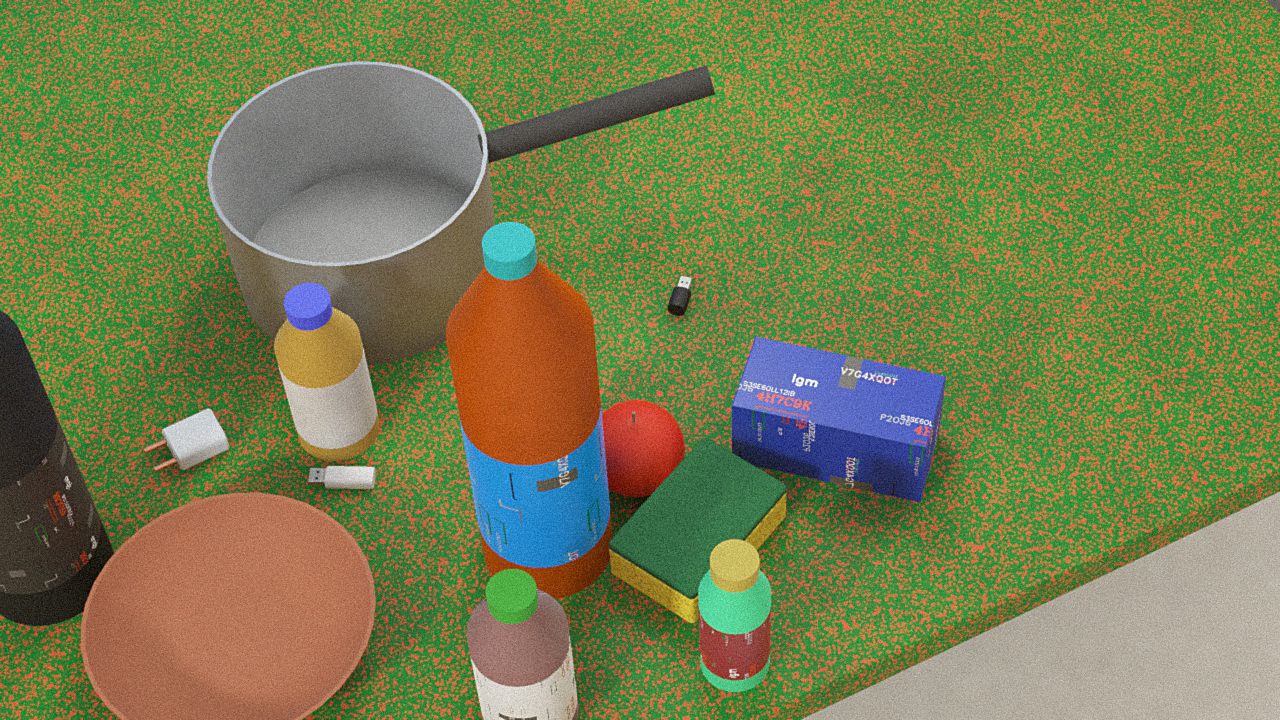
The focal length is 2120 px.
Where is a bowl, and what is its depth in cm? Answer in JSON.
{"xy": [229, 613], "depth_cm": 140.7}
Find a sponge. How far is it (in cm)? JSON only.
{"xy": [695, 524], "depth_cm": 139.8}
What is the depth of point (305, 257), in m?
1.599
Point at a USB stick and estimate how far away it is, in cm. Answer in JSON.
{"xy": [343, 477], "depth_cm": 146.6}
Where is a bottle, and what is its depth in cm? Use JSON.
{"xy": [325, 376], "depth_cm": 141.1}
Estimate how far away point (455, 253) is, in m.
1.492
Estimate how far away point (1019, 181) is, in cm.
162.5
